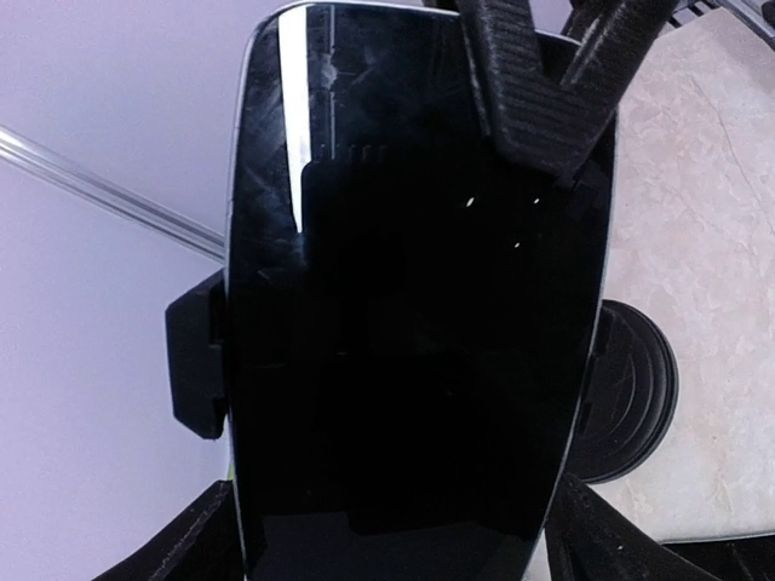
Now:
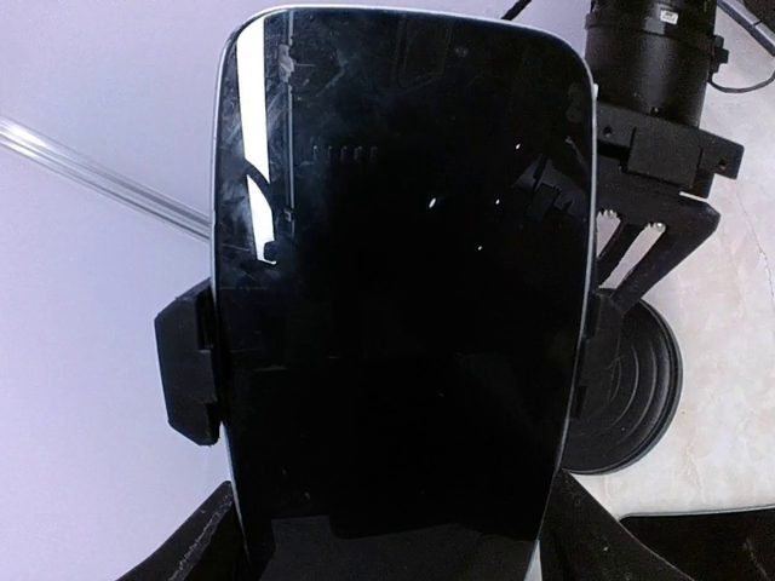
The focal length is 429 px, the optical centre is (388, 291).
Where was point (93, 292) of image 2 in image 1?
[74, 303]
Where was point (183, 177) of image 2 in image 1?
[168, 180]
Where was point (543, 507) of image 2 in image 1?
on the gripper
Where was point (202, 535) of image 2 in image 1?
on the gripper
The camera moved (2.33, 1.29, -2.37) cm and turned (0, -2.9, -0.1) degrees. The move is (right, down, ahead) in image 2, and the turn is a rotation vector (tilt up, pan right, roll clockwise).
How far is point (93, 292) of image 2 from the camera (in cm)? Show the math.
Match in image 1: (74, 303)
Lens distortion: too large to triangulate
Estimated depth ≈ 49.4 cm
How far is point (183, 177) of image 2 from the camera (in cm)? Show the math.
Match in image 1: (168, 180)
Lens distortion: too large to triangulate
Estimated depth ≈ 57.2 cm
